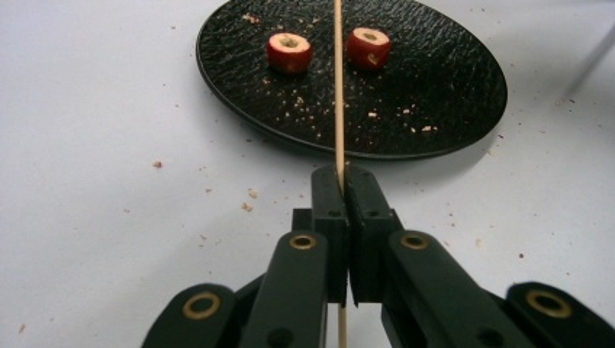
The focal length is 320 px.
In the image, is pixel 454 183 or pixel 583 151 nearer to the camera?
pixel 454 183

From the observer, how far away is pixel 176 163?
16.9 centimetres

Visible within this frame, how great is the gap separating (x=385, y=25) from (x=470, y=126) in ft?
0.435

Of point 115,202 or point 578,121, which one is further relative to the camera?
point 578,121

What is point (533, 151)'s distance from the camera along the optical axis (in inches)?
7.97

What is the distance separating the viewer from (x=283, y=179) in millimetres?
169

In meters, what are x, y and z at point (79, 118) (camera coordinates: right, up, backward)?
(-0.133, 0.033, -0.182)

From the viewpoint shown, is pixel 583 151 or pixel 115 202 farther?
pixel 583 151

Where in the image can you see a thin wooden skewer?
[337,87]

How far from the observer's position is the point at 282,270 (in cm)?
6.2

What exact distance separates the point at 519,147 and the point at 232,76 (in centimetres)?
18.9

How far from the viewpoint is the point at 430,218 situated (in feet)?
0.533

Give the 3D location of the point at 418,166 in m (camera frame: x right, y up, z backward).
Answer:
(0.065, 0.005, -0.184)

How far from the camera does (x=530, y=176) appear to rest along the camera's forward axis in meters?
0.189

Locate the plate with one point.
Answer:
(435, 109)

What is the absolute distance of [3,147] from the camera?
0.164 meters

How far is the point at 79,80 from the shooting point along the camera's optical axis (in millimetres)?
202

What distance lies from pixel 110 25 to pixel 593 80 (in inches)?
15.81

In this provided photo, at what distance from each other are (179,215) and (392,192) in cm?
10.9
